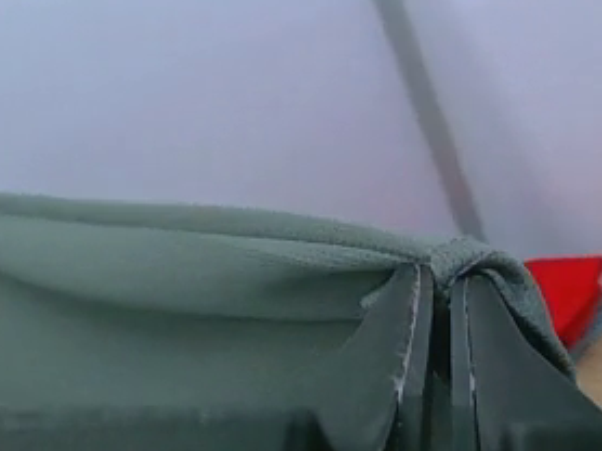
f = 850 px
Question: In three-dimensional space, how far apart are the point at (70, 40) and the point at (416, 81)? (Unit: centimetres) Format: JSON
Answer: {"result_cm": 48.0}

Question: Let me know the depth of the point at (107, 76). (Unit: centimetres) Format: JSON
Answer: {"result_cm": 97.8}

Question: Depth estimate for the point at (3, 29), please. (Unit: centimetres) Format: JSON
Answer: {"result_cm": 91.6}

Question: Tell me if the point at (107, 131) is nearer to the camera than 50 cm. Format: JSON
Answer: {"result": false}

Question: Depth estimate for the point at (70, 40), please. (Unit: centimetres) Format: JSON
Answer: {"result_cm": 95.1}

Question: the depth at the point at (416, 81)? (Unit: centimetres) Format: JSON
Answer: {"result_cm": 120.4}

